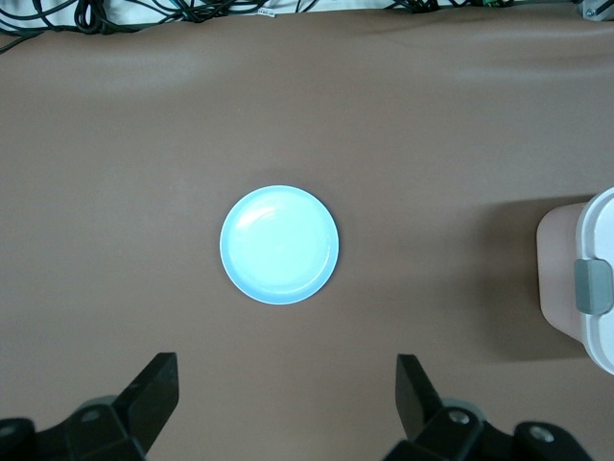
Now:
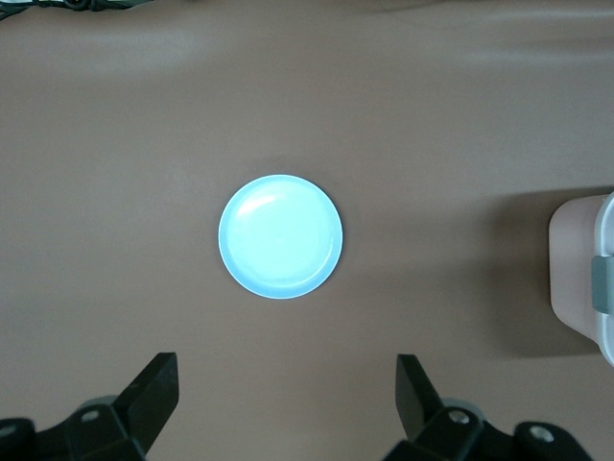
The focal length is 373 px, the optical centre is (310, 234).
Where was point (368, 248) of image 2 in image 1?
[364, 255]
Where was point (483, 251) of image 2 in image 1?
[474, 257]
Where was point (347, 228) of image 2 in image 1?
[343, 236]
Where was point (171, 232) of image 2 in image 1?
[174, 241]
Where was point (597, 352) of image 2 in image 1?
[585, 355]
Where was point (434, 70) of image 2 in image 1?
[423, 87]
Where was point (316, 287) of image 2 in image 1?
[313, 293]
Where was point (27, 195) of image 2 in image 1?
[37, 206]
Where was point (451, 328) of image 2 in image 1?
[445, 333]
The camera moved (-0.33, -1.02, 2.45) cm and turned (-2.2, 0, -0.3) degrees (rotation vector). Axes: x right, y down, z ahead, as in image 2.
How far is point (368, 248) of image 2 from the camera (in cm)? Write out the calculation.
Same point in image 1: (364, 255)
Lens distortion: small
Without the rotation = (364, 255) rotated by (2.2, 0, 0.3) degrees = (364, 241)
Shift in y = 241 - 248 = -7 px, too small to triangulate
Depth ≈ 56.8 cm
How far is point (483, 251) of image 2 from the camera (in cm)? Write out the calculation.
Same point in image 1: (474, 257)
Lens distortion: small
Without the rotation = (474, 257) rotated by (2.2, 0, 0.3) degrees = (474, 244)
Shift in x = 474 - 483 = -9 px, too small to triangulate
Depth ≈ 56.5 cm
